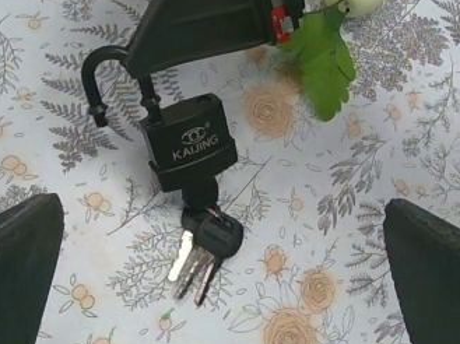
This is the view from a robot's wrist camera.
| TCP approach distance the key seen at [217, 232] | 109 mm |
